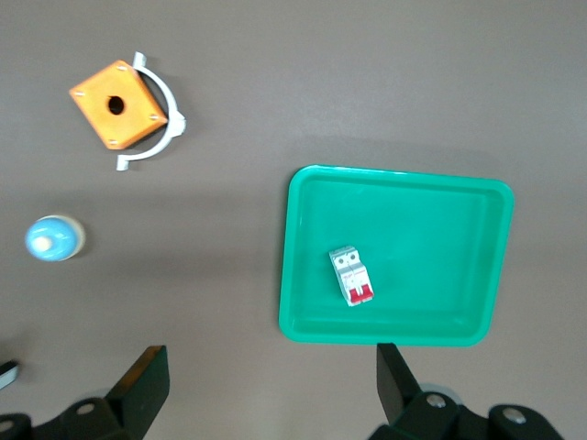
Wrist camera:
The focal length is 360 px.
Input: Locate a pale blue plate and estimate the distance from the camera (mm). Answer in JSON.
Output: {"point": null, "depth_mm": null}
